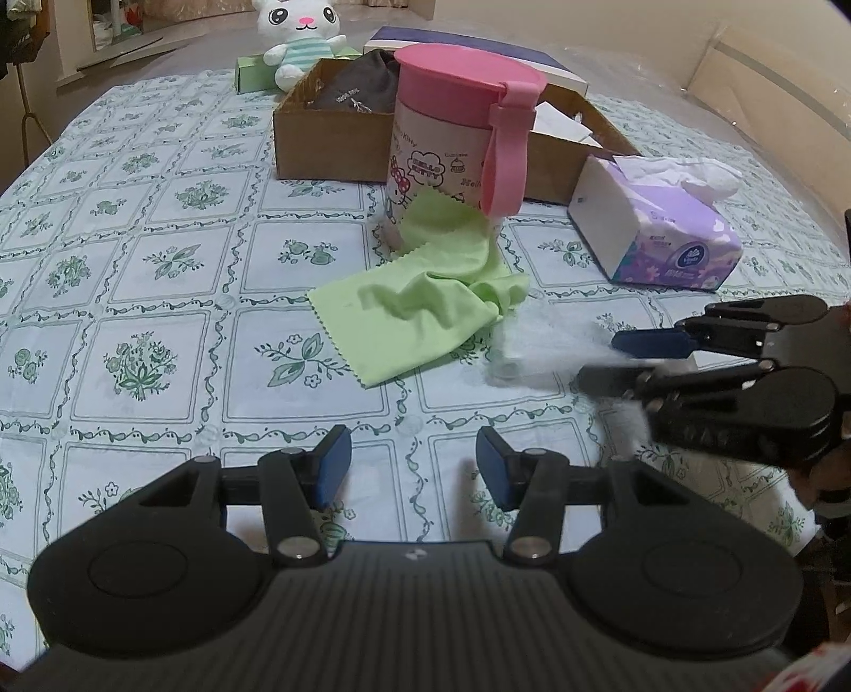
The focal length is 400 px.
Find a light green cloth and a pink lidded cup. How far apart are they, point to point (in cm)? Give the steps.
Light green cloth: at (419, 314), depth ≈ 22.1 cm
Pink lidded cup: at (457, 143), depth ≈ 19.6 cm
Difference in the image plane ≈ 9.4 cm
Depth difference = 22.1 - 19.6 = 2.5 cm
Distance = √(difference in the image plane² + depth difference²) = √(9.4² + 2.5²) = 9.7 cm
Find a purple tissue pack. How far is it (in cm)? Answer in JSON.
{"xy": [660, 228], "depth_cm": 23.6}
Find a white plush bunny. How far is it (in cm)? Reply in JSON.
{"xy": [300, 38], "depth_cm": 40.5}
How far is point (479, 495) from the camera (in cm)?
17.4
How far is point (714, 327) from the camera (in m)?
0.176
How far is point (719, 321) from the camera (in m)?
0.173
